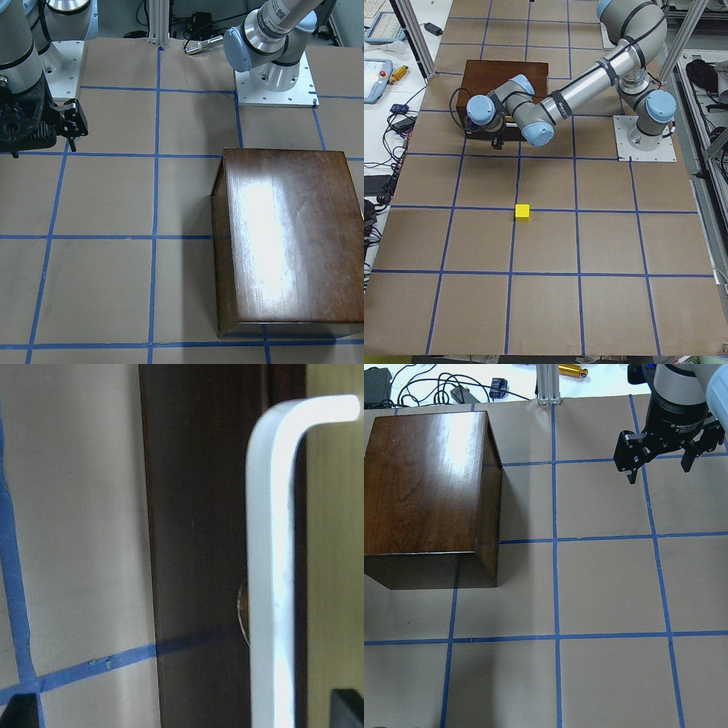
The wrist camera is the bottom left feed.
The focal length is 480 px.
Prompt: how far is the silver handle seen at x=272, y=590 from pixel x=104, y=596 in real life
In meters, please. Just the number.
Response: 0.16

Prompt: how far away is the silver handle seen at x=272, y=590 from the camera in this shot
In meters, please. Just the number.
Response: 0.14

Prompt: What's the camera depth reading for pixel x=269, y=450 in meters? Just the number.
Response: 0.13

